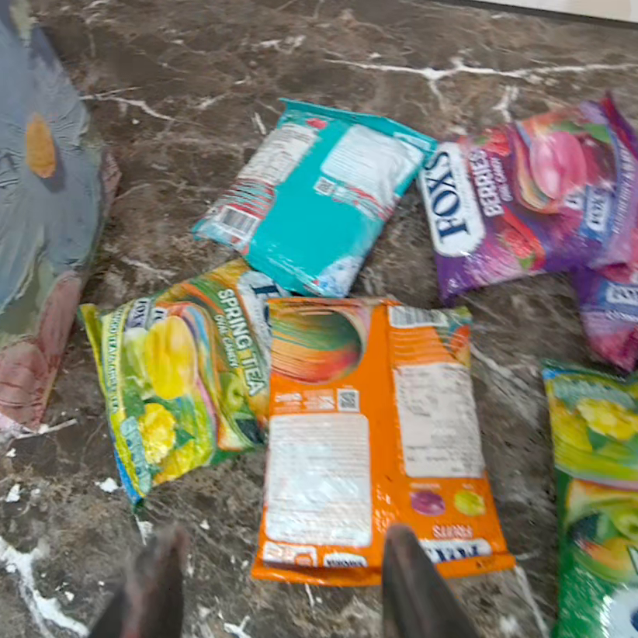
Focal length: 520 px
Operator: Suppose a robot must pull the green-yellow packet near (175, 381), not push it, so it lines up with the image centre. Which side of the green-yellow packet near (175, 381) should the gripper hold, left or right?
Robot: right
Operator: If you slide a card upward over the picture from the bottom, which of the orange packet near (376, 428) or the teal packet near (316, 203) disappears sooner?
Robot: the orange packet
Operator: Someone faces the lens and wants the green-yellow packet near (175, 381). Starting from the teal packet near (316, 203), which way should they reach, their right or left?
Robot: right
